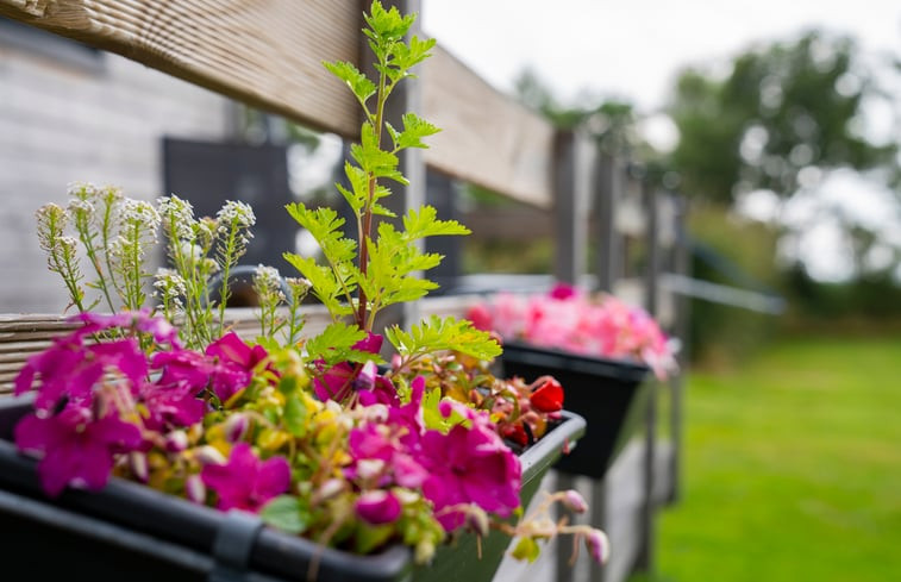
Could you work out the distance between the wooden post seen at <650, 410> and the pink flower cluster seen at <198, 385>? Answer in a sentence.
The distance of the wooden post seen at <650, 410> from the pink flower cluster seen at <198, 385> is about 206.0 cm.
How far is point <229, 76> away from point <326, 41>? Answer in a sentence.
Between point <229, 76> and point <326, 41>, the distance is 14.3 cm.
The pink flower cluster seen at <198, 385> and the wooden post seen at <650, 410>: which one is nearer to the camera? Answer in a sentence.
The pink flower cluster seen at <198, 385> and the wooden post seen at <650, 410> differ in depth, and the closer of them is the pink flower cluster.
Determine whether point <229, 76> is positioned farther from the camera than point <501, 480>. Yes or no?
Yes
